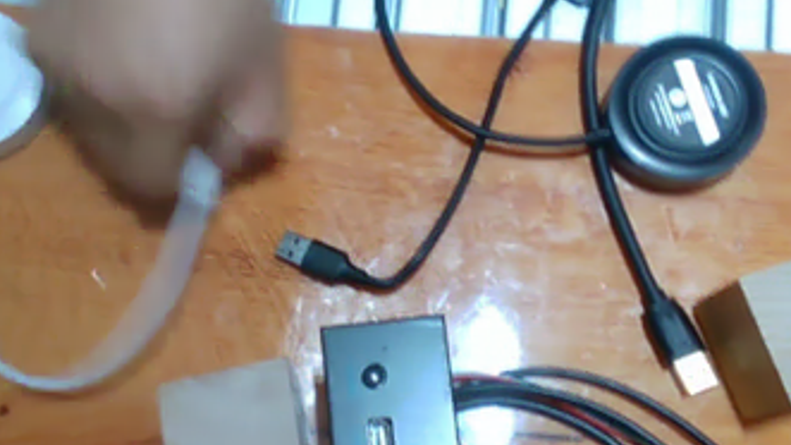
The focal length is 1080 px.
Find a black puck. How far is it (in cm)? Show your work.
Location: (689, 92)
Edge pixels: (608, 113), (765, 113)
Size in pixels = 765 − 608 = 157 px
Physical size ≈ 6.0 cm
Distance from the camera = focal length × physical size ÷ size in pixels = 1080 × 6.0 ÷ 157 = 41.3 cm
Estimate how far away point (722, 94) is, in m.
0.42
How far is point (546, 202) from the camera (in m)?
0.44
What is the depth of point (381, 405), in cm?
35.0
